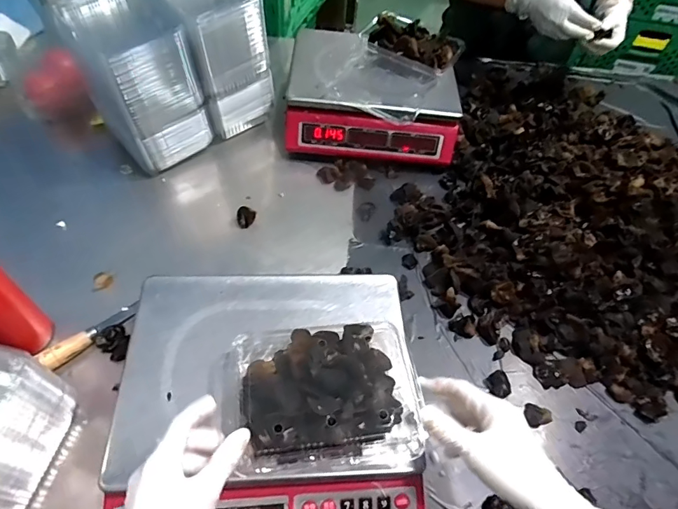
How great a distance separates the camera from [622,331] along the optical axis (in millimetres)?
591

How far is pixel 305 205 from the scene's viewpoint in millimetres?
724

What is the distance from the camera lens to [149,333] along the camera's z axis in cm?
45.6

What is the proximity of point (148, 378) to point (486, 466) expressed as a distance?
0.321 metres

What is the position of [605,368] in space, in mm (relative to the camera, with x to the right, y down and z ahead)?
(355, 152, 580)

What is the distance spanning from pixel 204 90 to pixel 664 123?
939mm

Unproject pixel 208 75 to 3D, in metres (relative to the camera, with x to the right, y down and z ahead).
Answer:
(-0.203, -0.279, 0.680)

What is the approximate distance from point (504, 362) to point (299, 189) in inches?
16.41

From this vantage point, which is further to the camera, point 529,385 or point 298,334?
point 529,385

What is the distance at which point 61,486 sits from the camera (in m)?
0.482

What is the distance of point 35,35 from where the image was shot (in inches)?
35.45

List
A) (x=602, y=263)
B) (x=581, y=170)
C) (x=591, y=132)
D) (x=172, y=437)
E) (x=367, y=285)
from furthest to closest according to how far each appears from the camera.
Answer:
1. (x=591, y=132)
2. (x=581, y=170)
3. (x=602, y=263)
4. (x=367, y=285)
5. (x=172, y=437)

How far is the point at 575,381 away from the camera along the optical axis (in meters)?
0.577

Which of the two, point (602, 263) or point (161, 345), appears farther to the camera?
point (602, 263)

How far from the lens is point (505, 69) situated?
0.951 m

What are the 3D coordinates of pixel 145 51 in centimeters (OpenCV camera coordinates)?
(-26.2, -27.4, 59.0)

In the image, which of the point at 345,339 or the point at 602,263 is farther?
the point at 602,263

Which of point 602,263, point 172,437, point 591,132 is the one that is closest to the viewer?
point 172,437

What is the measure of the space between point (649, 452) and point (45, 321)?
2.548ft

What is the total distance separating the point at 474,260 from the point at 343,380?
1.087ft

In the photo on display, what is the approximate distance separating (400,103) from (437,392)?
0.521m

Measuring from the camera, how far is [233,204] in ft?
2.362

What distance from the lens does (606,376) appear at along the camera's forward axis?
578 millimetres
